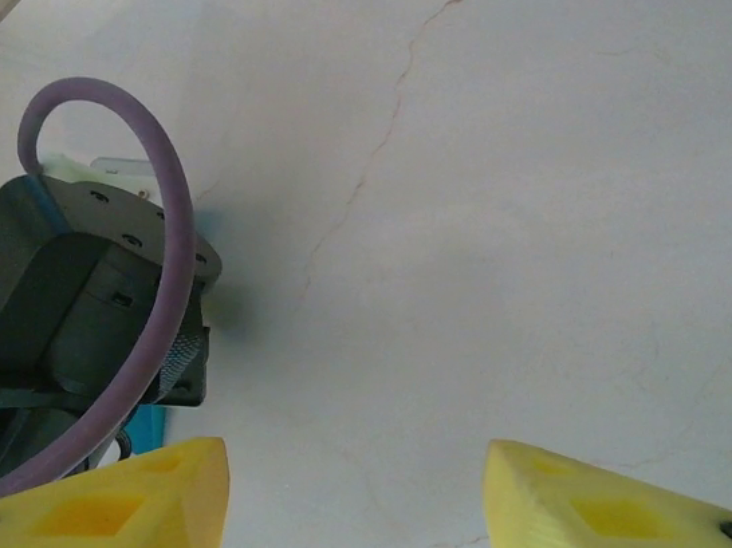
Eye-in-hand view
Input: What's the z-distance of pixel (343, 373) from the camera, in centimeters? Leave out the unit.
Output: 28.5
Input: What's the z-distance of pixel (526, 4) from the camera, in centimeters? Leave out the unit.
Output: 22.5
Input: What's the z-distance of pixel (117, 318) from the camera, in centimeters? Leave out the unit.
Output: 16.6
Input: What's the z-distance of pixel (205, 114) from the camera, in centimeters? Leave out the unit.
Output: 36.4
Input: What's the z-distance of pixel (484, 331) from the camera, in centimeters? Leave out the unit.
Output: 23.6
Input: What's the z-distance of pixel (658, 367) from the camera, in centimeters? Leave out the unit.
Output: 19.4
